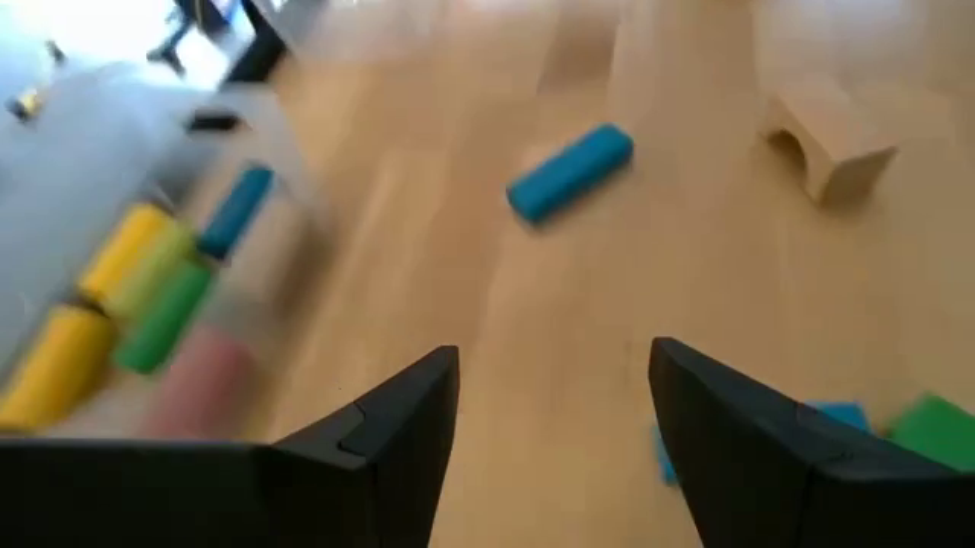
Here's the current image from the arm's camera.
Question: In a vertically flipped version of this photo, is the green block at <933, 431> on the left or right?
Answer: right

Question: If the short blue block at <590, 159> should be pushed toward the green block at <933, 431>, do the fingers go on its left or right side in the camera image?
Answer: left

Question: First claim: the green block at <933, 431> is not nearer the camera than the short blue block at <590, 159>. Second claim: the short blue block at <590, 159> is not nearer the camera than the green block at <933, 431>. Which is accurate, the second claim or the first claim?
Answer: the second claim

